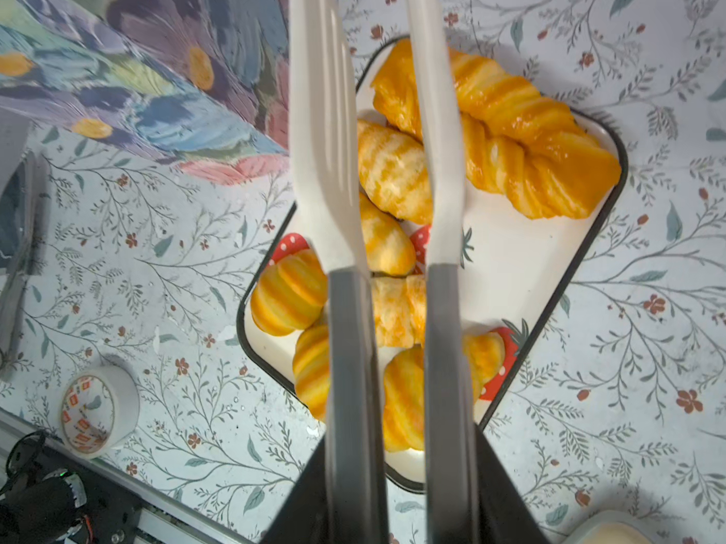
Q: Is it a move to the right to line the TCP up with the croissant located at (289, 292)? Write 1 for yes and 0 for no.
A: 0
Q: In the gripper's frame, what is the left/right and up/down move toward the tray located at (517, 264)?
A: right by 10 centimetres; down by 7 centimetres
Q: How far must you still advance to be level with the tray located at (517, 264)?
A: 22 centimetres
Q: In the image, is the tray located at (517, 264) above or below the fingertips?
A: above
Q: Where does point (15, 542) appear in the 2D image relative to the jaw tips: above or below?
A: below
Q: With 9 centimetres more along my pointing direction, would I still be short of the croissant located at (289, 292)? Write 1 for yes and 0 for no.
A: 1
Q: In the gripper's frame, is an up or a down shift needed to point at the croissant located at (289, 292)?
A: down
